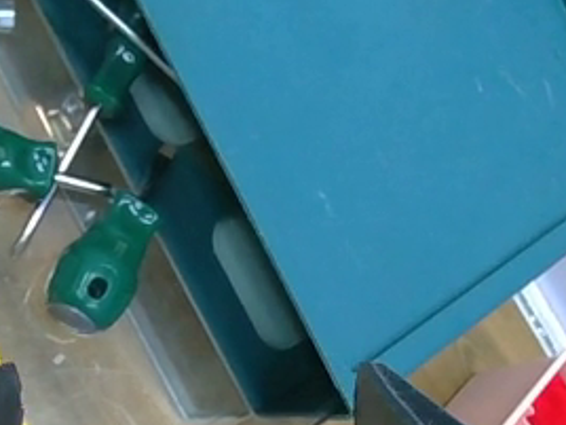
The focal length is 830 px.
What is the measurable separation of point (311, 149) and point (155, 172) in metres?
0.076

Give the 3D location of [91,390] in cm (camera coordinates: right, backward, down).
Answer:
(-10.1, -42.7, 9.4)

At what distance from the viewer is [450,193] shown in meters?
0.371

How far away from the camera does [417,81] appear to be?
14.78 inches

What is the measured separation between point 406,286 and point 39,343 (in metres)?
0.194

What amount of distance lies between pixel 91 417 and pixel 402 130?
0.216 metres

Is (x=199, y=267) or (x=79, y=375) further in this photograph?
(x=79, y=375)

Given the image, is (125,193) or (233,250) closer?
(125,193)

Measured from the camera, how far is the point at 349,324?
326 mm

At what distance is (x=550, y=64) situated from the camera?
423 mm

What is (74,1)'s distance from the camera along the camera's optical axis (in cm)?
37.8

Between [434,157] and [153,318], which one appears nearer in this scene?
[434,157]

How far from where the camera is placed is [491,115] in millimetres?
394

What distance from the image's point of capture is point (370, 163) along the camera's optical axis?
352mm

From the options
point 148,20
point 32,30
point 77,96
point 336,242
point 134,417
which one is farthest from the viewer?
point 134,417

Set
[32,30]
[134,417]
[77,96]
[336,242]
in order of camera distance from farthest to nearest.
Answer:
[134,417], [32,30], [77,96], [336,242]

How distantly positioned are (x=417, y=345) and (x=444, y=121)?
0.103 meters

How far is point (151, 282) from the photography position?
43.9 cm

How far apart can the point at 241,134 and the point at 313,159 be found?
0.110 ft

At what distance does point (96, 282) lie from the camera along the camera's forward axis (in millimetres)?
321

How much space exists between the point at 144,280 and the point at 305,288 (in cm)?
14.4

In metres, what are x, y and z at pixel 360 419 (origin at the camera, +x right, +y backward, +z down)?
(0.013, -0.142, 0.036)

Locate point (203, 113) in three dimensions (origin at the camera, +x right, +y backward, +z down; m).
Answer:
(-0.030, -0.313, -0.037)
